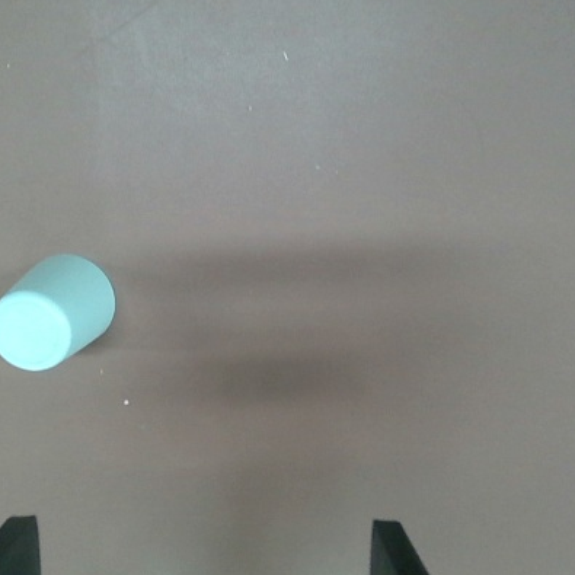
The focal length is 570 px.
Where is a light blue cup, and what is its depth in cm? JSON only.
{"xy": [58, 307], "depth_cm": 37.1}
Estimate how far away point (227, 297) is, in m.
0.450
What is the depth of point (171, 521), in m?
0.518
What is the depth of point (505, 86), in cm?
39.7
